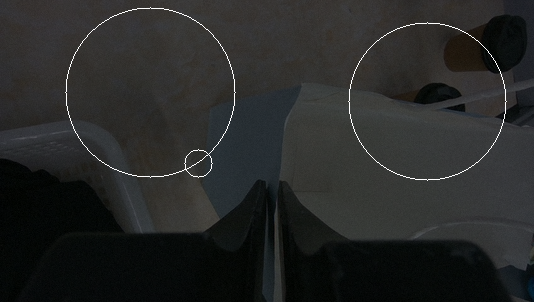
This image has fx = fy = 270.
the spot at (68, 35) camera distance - 31 cm
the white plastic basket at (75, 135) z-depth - 23 cm
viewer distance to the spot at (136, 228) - 26 cm
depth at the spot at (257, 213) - 10 cm
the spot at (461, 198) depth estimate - 24 cm
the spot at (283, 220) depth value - 9 cm
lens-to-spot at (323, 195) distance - 41 cm
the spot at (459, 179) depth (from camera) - 24 cm
